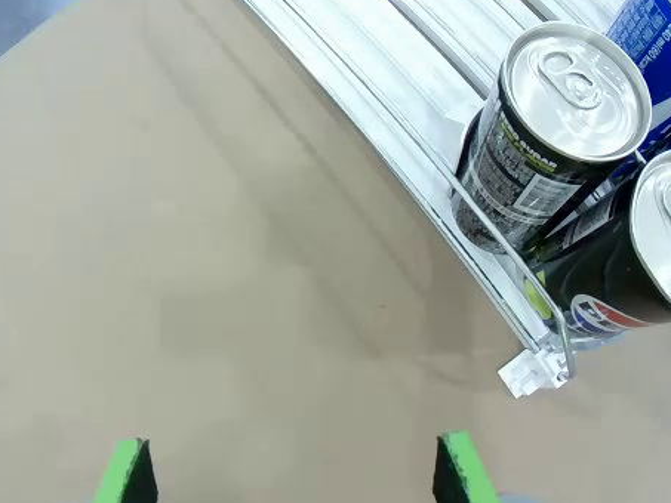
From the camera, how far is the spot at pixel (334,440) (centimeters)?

Measured from the camera, the spot at pixel (334,440) is 24.9cm away.

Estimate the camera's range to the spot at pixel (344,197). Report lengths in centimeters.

Along the camera's viewing axis, the spot at pixel (344,197) is 27.7cm out.

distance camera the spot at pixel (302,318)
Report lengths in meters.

Looking through the camera, the spot at pixel (302,318) is about 0.264m away.

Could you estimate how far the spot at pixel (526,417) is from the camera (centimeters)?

Along the camera's viewing axis, the spot at pixel (526,417) is 24.7cm out.

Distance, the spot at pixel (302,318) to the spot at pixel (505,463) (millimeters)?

The vector from the spot at pixel (302,318) to the spot at pixel (505,463) has a length of 127mm.

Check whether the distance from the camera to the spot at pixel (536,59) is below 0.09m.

no

